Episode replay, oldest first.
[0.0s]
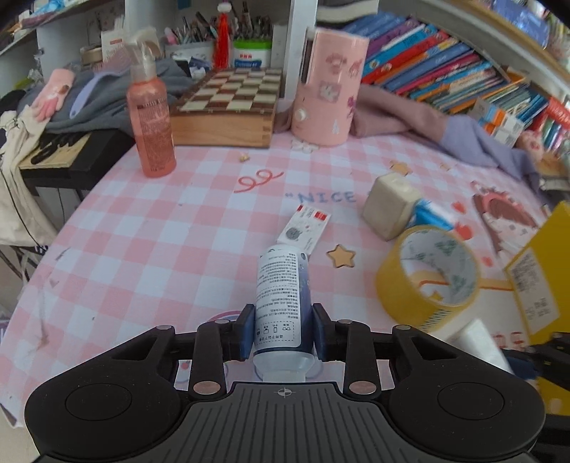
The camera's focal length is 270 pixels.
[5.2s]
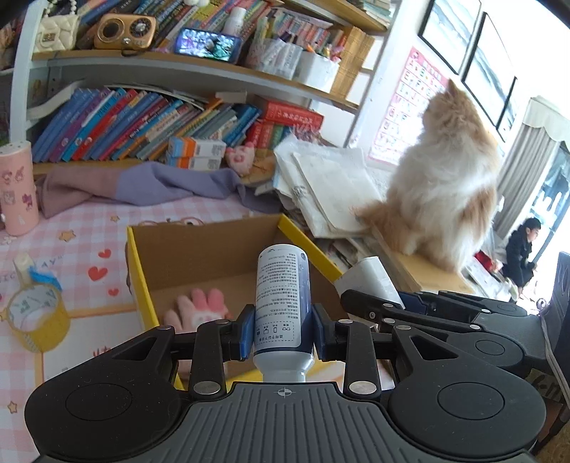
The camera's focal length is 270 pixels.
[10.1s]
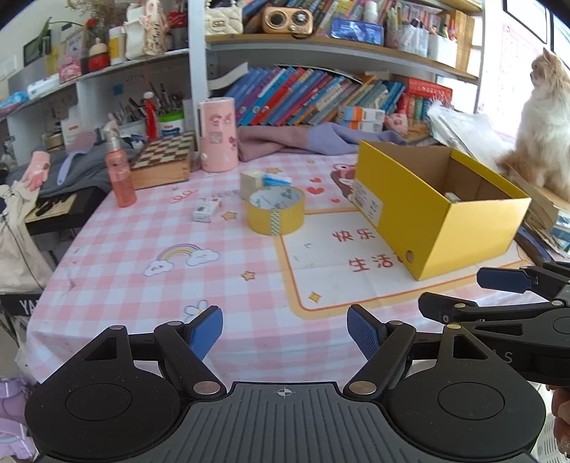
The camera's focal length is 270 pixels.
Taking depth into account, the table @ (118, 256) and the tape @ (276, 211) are 243 millimetres apart.
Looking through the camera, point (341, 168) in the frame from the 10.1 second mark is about 595 millimetres away.
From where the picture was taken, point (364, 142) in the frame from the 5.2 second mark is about 1211 millimetres away.
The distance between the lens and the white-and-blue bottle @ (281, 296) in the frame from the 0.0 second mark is 133 millimetres.
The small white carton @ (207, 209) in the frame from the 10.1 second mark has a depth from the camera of 410 millimetres.
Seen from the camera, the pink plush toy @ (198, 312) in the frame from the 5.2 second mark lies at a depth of 328 millimetres.
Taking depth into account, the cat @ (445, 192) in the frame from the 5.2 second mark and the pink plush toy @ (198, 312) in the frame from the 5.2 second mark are 421 millimetres apart.
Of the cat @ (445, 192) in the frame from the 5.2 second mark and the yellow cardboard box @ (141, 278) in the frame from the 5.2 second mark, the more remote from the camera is the cat.
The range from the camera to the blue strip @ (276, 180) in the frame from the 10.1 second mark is 427 millimetres.
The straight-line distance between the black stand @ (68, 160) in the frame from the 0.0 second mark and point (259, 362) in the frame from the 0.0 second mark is 382 millimetres.
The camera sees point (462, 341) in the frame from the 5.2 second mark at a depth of 113 millimetres.
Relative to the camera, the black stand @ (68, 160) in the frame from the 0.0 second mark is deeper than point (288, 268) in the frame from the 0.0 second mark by 127 millimetres.
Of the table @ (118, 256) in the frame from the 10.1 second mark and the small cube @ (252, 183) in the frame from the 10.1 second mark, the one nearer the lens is the table.
